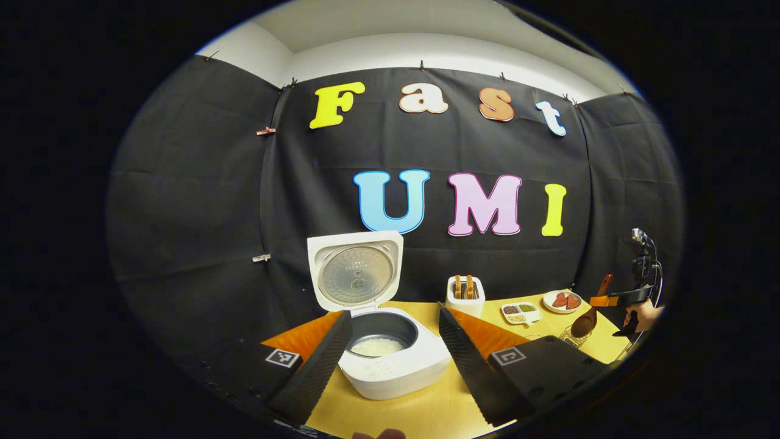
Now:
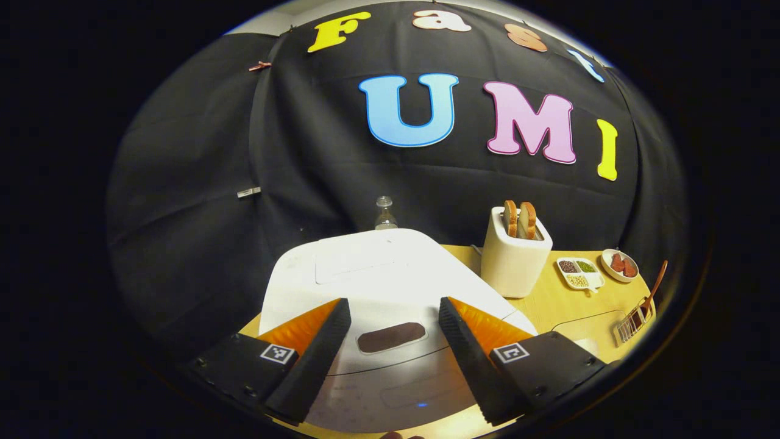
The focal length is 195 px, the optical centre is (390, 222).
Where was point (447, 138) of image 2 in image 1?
[418, 228]
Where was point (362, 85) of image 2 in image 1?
[356, 179]
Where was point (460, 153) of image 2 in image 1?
[427, 237]
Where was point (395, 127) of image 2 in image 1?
[381, 219]
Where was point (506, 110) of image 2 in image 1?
[463, 200]
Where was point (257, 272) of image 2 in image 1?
[264, 321]
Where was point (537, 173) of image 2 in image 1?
[487, 245]
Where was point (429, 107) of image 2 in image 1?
[406, 201]
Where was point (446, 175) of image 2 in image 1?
[417, 253]
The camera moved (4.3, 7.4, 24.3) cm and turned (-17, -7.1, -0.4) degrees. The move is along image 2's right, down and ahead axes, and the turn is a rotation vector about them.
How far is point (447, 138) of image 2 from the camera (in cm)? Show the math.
Same point in image 1: (418, 228)
Lens distortion: too large to triangulate
Depth ≈ 52.3 cm
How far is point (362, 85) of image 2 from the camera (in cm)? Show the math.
Same point in image 1: (356, 179)
Lens distortion: too large to triangulate
Depth ≈ 48.9 cm
